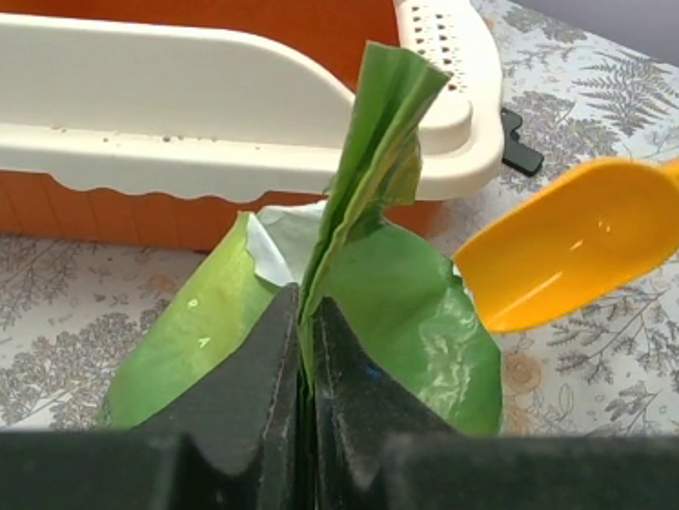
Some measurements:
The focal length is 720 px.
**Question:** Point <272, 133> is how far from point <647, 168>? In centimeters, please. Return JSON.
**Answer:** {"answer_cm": 18.7}

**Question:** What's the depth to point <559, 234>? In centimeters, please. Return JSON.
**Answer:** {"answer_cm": 34.7}

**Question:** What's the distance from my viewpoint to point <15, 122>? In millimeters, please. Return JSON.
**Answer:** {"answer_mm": 380}

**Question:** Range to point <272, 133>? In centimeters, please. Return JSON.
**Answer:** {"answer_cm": 38.4}

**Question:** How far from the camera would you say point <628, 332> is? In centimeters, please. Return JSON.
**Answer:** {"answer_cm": 46.7}

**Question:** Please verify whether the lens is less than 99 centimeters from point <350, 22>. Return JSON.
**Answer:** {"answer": true}

